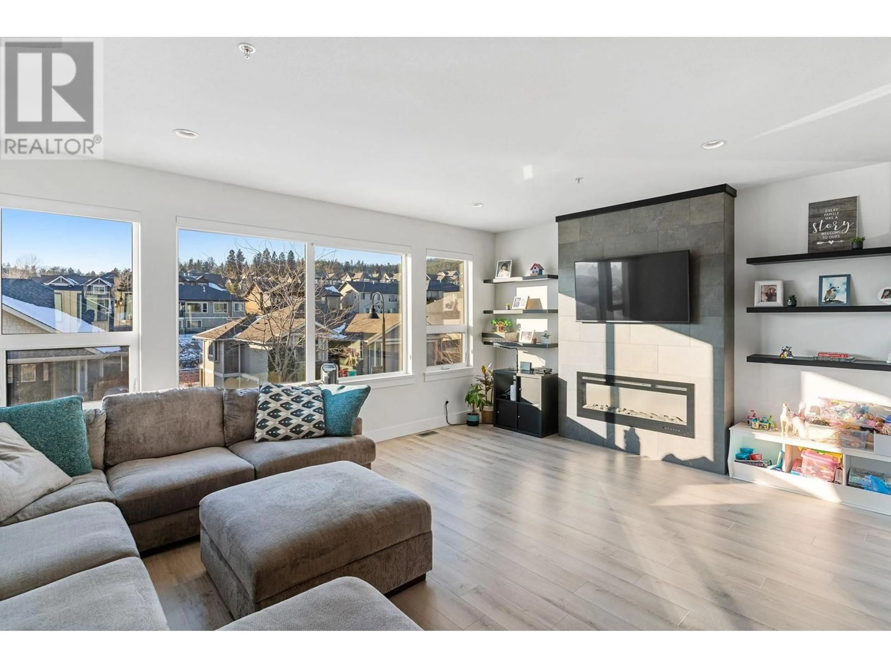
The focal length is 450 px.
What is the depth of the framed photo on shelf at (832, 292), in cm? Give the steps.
Edge pixels: (818, 290), (850, 290)
Physical span: about 25.0 cm
Span in the image = 850 - 818 = 32 px
Distance = focal length * physical span / span in the image = 450 * 25.0 / 32 = 351.6 cm
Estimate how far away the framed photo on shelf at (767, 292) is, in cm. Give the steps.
Edge pixels: (754, 293), (783, 293)
Physical span: about 24.5 cm
Span in the image = 783 - 754 = 29 px
Distance = focal length * physical span / span in the image = 450 * 24.5 / 29 = 380.2 cm
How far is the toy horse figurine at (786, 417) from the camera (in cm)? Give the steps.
Edge pixels: (785, 402), (787, 435)
Physical span: about 27.1 cm
Span in the image = sqrt((787 - 785)^2 + (435 - 402)^2) = 33 px
Distance = focal length * physical span / span in the image = 450 * 27.1 / 33 = 369.5 cm
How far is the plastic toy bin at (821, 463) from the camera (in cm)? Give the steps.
Edge pixels: (800, 456), (841, 465)
Physical span: about 31.4 cm
Span in the image = sqrt((841 - 800)^2 + (465 - 456)^2) = 42 px
Distance = focal length * physical span / span in the image = 450 * 31.4 / 42 = 336.4 cm
